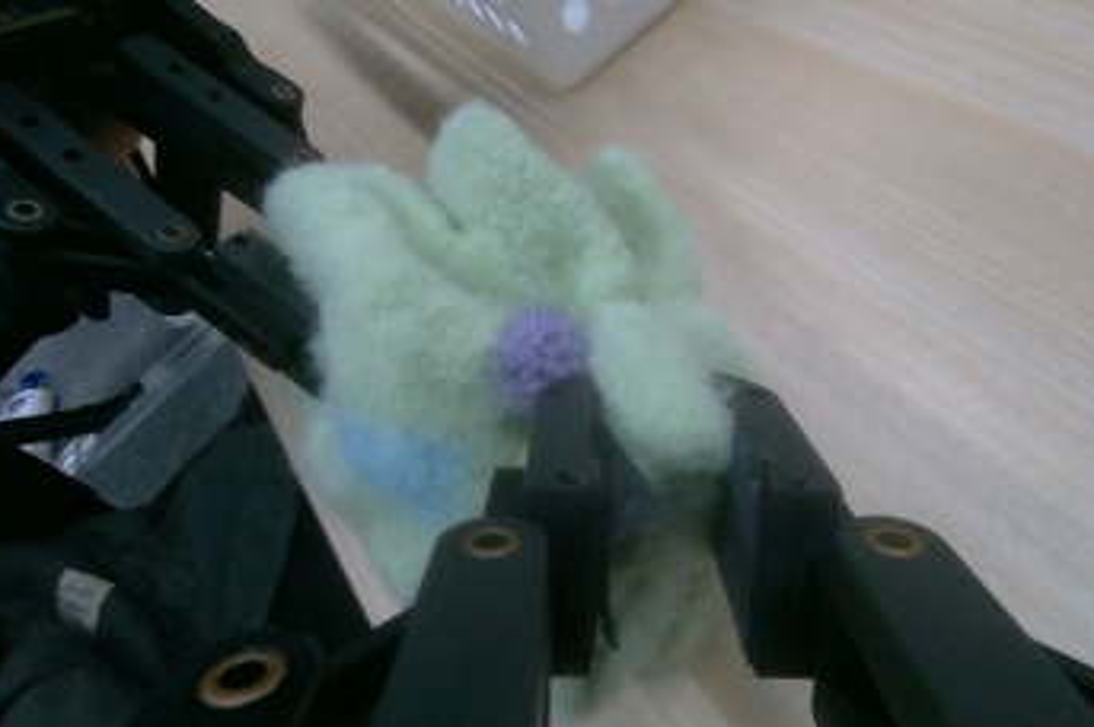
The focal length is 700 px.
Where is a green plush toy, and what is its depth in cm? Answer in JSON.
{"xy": [499, 279], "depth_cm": 10.5}
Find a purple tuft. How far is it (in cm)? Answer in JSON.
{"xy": [543, 342], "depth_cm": 9.4}
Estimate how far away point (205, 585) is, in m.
0.303
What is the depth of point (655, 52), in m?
0.222
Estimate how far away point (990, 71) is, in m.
0.169
